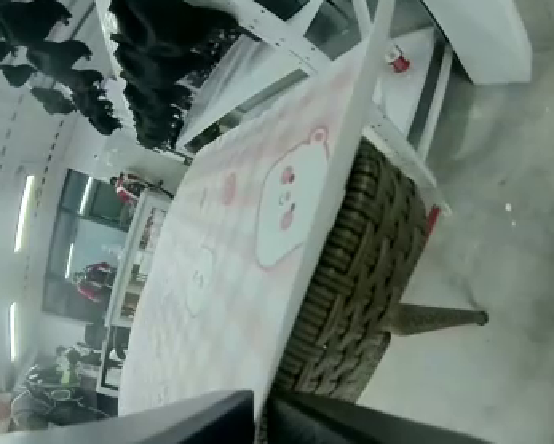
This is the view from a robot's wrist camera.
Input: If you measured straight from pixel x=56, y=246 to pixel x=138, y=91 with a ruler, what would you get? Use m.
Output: 5.08
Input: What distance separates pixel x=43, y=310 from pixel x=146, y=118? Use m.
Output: 5.69
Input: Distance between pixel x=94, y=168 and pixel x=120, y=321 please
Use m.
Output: 4.08
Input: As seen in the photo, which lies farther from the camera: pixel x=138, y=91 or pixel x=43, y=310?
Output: pixel x=43, y=310
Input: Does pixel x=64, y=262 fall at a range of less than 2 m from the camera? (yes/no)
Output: No.
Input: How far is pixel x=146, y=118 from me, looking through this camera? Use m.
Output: 0.98
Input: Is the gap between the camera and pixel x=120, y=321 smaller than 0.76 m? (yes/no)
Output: No.
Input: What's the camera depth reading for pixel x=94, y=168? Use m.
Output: 3.93
